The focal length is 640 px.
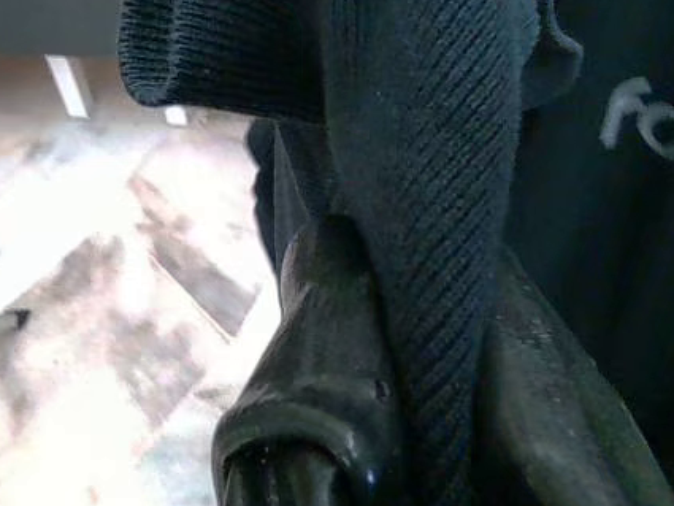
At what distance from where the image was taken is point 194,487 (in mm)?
779

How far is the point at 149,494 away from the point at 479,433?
803 millimetres

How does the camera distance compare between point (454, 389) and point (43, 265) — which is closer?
point (454, 389)

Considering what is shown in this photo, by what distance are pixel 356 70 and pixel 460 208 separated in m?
0.018

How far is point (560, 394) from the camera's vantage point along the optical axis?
5.7cm

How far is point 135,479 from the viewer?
0.785m

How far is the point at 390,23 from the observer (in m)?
0.061

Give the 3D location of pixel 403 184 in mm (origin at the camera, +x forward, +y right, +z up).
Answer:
(61, 6, 7)

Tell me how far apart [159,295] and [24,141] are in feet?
1.534

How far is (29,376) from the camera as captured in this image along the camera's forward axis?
2.831ft

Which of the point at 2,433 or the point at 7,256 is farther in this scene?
the point at 7,256

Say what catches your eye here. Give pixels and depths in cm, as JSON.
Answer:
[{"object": "black garment", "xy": [389, 32], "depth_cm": 6.1}]

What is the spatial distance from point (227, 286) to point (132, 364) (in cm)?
17.5

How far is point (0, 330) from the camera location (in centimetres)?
90.2

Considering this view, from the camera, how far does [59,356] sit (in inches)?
34.68

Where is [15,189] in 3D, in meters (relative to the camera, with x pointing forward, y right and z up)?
(1.073, -0.563, 0.110)

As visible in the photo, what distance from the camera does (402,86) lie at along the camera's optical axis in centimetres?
6.1

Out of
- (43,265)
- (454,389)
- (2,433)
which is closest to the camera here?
(454,389)
